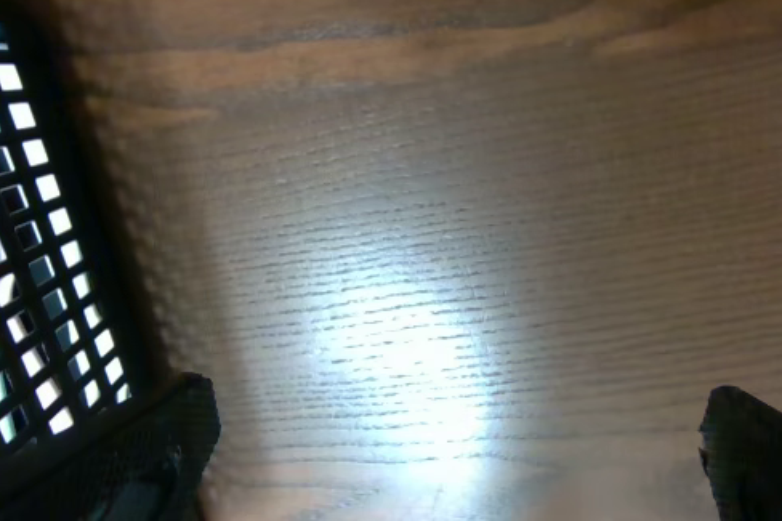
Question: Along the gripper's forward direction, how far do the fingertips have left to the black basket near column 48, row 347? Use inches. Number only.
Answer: 2.7

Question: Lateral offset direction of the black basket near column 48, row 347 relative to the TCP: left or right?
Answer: left

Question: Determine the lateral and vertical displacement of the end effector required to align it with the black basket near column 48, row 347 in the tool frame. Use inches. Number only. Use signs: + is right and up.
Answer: [-5.4, -1.5]

